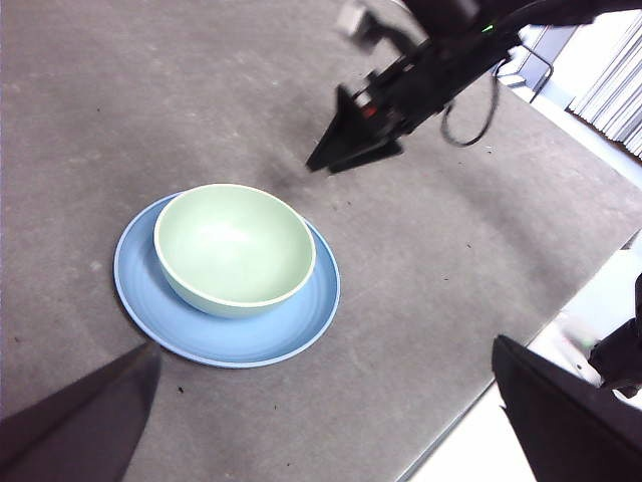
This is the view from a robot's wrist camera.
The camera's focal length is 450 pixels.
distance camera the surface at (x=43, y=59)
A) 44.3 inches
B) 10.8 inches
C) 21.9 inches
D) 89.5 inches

C

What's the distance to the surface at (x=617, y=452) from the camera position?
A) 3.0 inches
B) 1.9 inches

A

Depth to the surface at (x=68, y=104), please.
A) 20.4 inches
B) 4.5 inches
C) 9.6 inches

A

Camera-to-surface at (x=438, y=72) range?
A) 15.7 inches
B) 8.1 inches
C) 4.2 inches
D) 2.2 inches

A

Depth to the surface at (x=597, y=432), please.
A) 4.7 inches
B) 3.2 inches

B

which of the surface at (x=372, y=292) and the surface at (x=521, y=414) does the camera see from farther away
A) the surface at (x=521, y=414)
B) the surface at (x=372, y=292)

B

